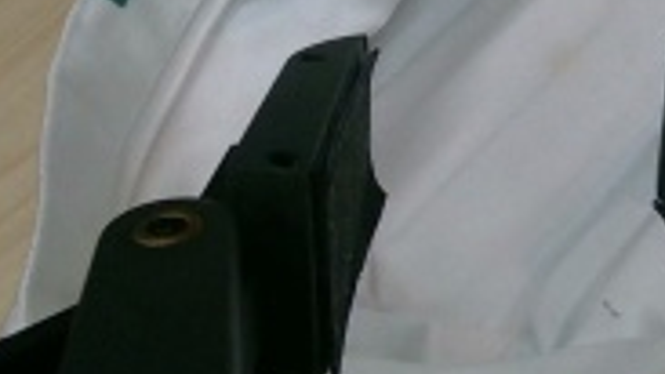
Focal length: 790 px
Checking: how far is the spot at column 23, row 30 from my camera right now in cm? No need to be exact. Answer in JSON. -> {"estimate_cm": 30}
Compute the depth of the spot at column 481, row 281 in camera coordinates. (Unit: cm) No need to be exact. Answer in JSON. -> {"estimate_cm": 22}
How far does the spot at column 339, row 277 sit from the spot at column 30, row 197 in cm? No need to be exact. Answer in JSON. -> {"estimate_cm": 21}
